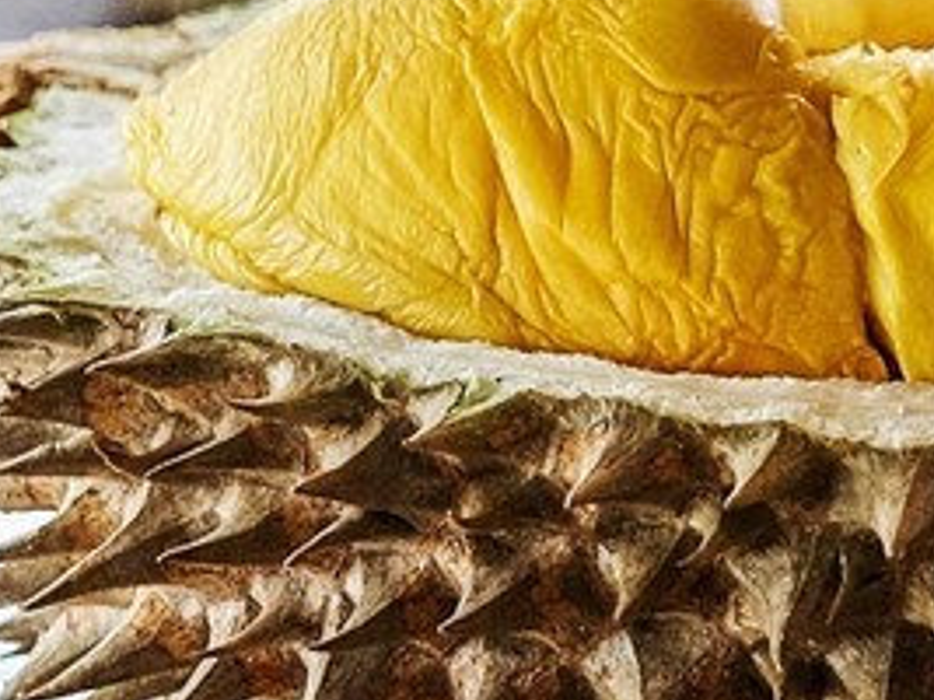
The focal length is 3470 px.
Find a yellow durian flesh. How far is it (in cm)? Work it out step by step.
Position in the image: (522, 162)
Edge pixels: (138, 106), (844, 211)
Size in the image = sqrt((844 - 138)^2 + (211 - 106)^2) = 714 px
Physical size: about 7.8 cm
Depth = focal length * physical size / size in the image = 3470 * 7.8 / 714 = 37.9 cm
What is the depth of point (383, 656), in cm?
35.7
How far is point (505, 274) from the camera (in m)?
0.38
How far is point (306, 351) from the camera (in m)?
0.36
